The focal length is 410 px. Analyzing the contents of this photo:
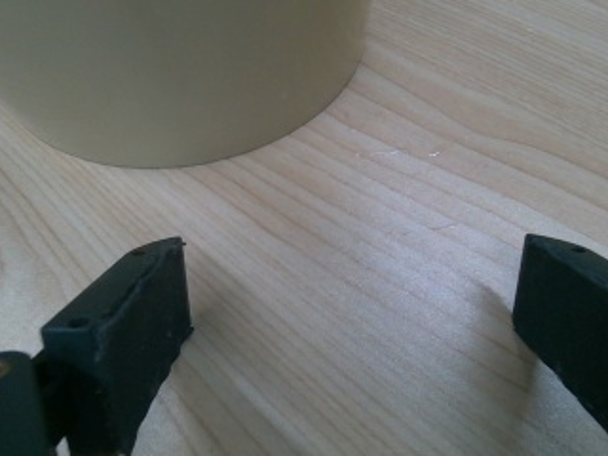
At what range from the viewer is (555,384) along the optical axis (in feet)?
0.303

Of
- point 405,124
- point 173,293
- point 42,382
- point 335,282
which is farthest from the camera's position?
point 405,124

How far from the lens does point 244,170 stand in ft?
0.406

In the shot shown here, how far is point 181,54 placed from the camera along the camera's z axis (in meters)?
0.091

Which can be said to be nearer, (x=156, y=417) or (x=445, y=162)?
(x=156, y=417)

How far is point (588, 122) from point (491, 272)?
67mm

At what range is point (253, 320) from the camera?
0.102 metres

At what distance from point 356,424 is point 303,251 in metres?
0.044

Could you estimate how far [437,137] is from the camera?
128mm

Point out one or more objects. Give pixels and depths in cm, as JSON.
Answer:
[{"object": "container", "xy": [168, 76], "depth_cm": 9.5}]

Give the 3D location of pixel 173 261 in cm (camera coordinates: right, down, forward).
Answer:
(-2.5, 0.6, 8.1)

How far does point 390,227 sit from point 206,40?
2.56 inches

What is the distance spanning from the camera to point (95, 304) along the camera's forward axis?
0.061 m

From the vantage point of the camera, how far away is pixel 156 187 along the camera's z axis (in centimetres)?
12.2

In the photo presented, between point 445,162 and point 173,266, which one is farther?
point 445,162

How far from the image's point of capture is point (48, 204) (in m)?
0.119

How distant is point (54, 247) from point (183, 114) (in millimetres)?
51

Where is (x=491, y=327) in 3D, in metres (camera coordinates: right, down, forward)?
(0.046, 0.024, 0.099)
